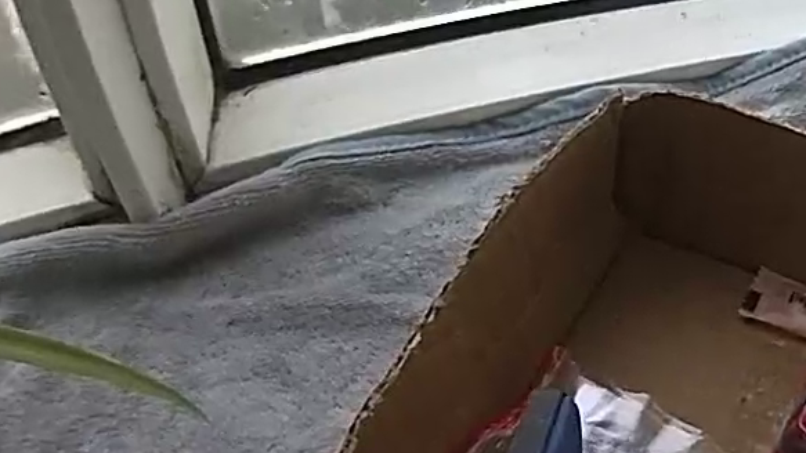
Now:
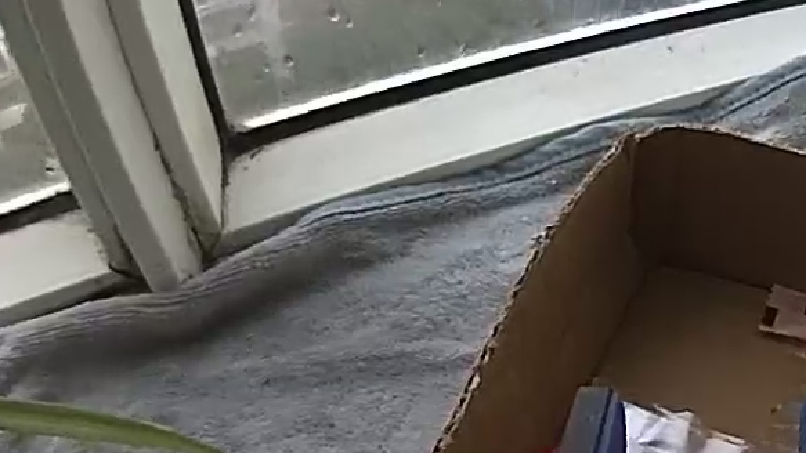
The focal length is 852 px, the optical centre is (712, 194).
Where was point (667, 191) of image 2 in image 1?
[654, 159]
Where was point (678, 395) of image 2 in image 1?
[642, 374]
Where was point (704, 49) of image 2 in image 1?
[721, 16]
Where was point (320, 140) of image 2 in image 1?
[315, 81]
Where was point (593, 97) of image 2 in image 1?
[600, 58]
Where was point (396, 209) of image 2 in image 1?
[382, 157]
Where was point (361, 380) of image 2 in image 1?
[325, 329]
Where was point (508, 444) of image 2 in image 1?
[451, 408]
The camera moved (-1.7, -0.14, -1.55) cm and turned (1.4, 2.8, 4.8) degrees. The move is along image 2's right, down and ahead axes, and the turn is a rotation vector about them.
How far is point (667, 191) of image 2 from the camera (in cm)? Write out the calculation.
Match in image 1: (654, 159)
Lens distortion: small
Corrected for the turn = (654, 159) rotated by (-1.4, -2.8, -4.8) degrees = (610, 186)
Shift in x = 610 - 667 = -57 px
Pixels from centre = 610 - 712 = -102 px
Depth = (focal length · move right - pixels from centre · move ahead) / shift = (852 · (-1.7) - (-102) · (-1.55)) / (-57) = (-1448.4 - 158.1) / (-57) = -1606.5 / (-57) = 28.2 cm
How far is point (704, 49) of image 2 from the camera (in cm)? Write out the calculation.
Match in image 1: (721, 16)
Lens distortion: small
Corrected for the turn = (721, 16) rotated by (-1.4, -2.8, -4.8) degrees = (665, 39)
Shift in x = 665 - 704 = -39 px
Pixels from centre = 665 - 712 = -47 px
Depth = (focal length · move right - pixels from centre · move ahead) / shift = (852 · (-1.7) - (-47) · (-1.55)) / (-39) = (-1448.4 - 72.85) / (-39) = -1521.25 / (-39) = 39.0 cm
